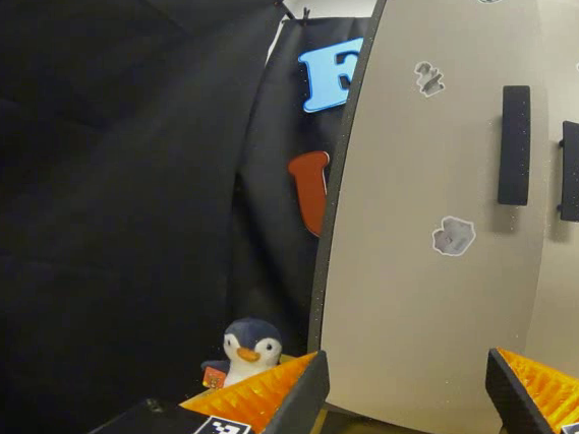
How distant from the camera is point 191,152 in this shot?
0.91 meters

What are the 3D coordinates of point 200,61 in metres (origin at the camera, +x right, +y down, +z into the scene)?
(-0.303, -0.486, 0.840)

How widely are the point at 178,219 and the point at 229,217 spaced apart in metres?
0.24

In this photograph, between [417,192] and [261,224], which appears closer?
[417,192]

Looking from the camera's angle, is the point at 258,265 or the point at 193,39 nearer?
the point at 193,39

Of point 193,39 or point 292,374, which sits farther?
point 193,39

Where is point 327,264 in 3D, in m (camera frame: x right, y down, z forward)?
(0.049, 0.073, 0.441)

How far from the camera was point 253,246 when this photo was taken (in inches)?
45.50

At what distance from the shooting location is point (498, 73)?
30.3 cm

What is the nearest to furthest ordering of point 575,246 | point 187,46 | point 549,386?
point 549,386
point 575,246
point 187,46

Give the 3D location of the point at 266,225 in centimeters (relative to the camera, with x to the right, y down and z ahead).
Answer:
(-8.2, 3.1, 112.8)

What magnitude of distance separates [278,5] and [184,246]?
103.8 cm

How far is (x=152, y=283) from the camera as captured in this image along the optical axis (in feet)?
2.67

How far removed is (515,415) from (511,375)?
0.02 meters

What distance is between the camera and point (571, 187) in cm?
27.3

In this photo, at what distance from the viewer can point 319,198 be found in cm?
109.1

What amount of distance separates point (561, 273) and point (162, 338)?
0.94 m

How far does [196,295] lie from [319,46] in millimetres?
1092

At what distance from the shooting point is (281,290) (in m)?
1.13

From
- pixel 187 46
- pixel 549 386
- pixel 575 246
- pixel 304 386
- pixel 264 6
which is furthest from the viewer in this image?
pixel 264 6

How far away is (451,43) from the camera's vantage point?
0.35 m

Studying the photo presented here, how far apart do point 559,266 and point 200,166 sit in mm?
919

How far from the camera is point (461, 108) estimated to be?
13.08 inches
